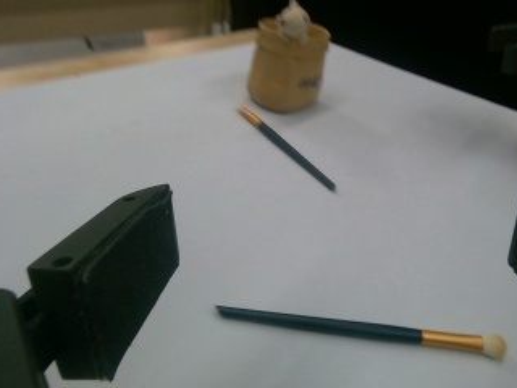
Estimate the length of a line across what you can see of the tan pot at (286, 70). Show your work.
True size ≈ 7.0 cm
Opposite edges: (255, 59), (321, 72)
Size in the image = √((321 - 255)² + (72 - 59)²) = 67 px
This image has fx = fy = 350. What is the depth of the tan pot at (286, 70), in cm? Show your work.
Depth = focal length · true size / size in the image = 350 · 7.0 / 67 = 36.6 cm
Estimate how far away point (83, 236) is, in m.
0.066
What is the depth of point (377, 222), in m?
0.259
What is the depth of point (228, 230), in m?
0.230
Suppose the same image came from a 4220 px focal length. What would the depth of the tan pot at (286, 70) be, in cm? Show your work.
Depth = focal length · true size / size in the image = 4220 · 7.0 / 67 = 440.9 cm
